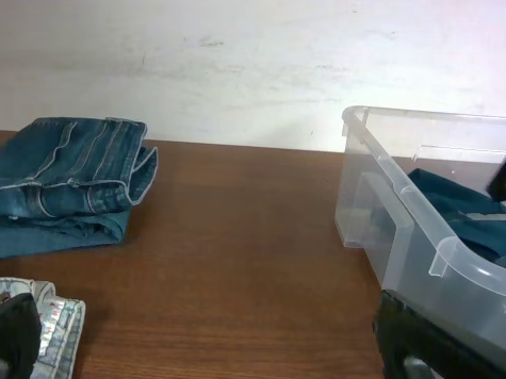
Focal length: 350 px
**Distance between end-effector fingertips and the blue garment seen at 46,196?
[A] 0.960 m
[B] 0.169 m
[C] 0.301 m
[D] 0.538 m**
[C]

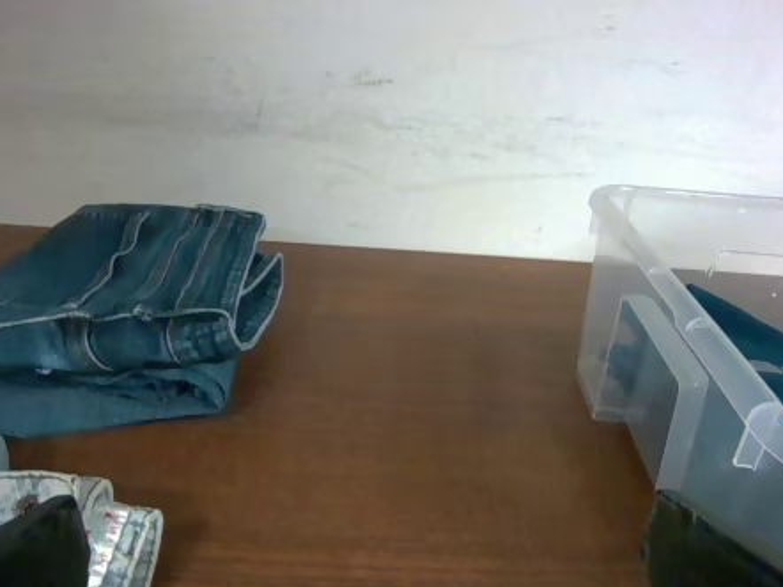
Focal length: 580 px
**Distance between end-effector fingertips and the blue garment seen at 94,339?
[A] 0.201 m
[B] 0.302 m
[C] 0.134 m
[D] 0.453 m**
[B]

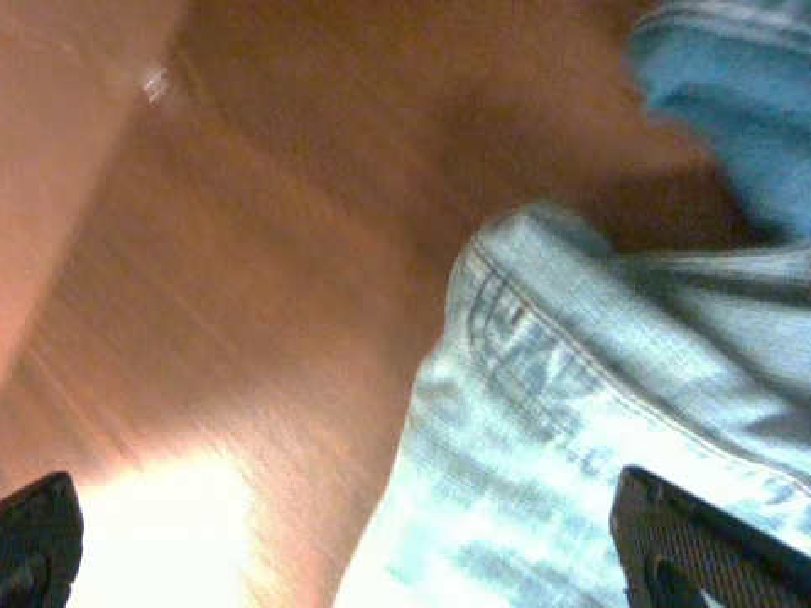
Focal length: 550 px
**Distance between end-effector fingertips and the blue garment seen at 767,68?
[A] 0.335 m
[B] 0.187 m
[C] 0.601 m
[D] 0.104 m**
[B]

